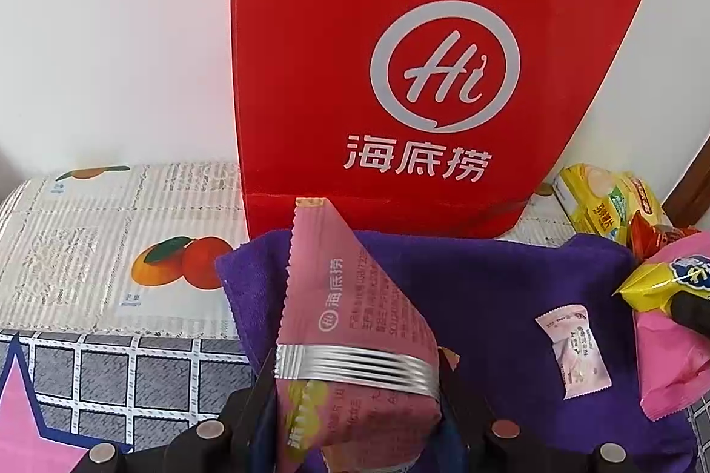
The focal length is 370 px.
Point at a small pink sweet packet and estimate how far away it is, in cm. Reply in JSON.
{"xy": [356, 366], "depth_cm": 8.5}
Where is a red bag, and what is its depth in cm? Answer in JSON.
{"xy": [430, 22], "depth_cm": 15.1}
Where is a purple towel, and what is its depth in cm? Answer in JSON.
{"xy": [481, 292], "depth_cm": 27.0}
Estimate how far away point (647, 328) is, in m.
0.163
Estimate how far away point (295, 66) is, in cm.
16.9
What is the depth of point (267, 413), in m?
0.081
